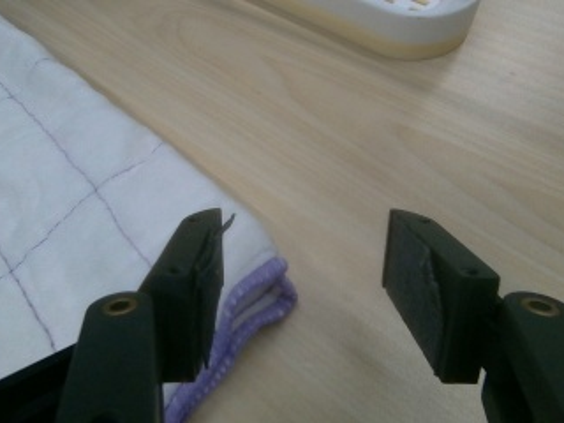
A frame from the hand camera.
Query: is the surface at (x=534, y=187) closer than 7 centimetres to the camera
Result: no
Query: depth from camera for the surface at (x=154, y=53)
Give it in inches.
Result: 8.9 inches
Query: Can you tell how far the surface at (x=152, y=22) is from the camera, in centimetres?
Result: 24.3 centimetres
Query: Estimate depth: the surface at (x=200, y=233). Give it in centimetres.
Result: 8.5 centimetres
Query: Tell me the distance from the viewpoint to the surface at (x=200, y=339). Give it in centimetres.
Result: 7.1 centimetres
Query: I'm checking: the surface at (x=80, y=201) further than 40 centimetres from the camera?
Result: no
